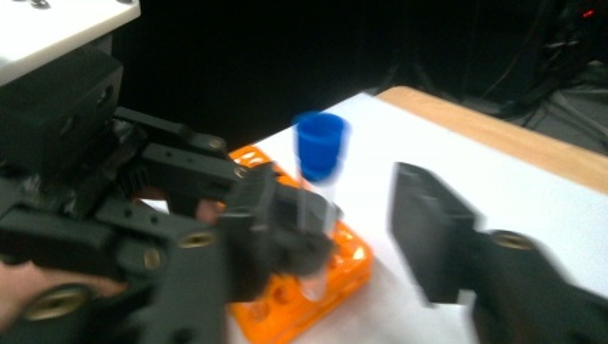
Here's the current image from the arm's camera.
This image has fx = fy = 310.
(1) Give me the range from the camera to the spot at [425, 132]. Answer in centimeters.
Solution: About 47.1 cm.
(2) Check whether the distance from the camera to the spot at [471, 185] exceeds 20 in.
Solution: No.
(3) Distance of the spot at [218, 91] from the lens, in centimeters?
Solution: About 104.1 cm.
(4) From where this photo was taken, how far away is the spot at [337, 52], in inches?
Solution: About 53.0 in.
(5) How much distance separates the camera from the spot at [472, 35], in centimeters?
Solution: About 132.6 cm.
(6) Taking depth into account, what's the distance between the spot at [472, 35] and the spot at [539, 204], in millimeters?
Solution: About 1260 mm.
